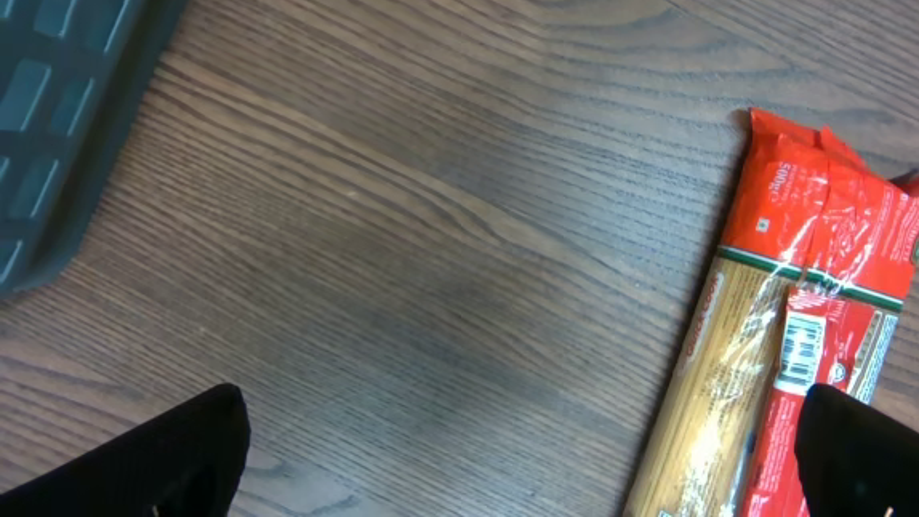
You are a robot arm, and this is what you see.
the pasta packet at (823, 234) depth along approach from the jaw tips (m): 0.12
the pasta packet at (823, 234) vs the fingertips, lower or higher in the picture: higher
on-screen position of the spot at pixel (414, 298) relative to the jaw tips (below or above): above
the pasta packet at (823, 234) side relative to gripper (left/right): right
